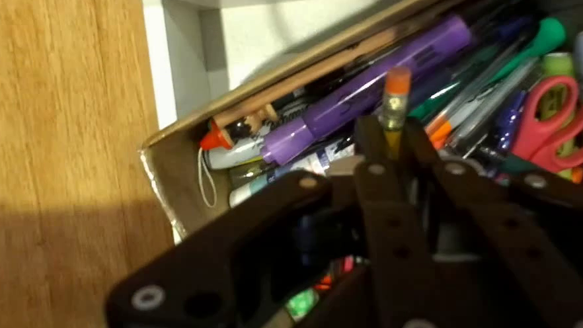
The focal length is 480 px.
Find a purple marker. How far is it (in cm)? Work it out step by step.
Location: (437, 45)
Endpoints: (263, 157), (467, 24)
Span in the image = √((467 - 263)² + (157 - 24)²) = 244 px
Physical span ≈ 12.1 cm
Depth = focal length × physical span / span in the image = 480 × 12.1 / 244 = 23.8 cm
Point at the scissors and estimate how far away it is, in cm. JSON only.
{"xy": [543, 134], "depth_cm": 26.3}
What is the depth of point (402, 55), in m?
0.242
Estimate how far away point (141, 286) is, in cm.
8.7
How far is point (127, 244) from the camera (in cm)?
79.6
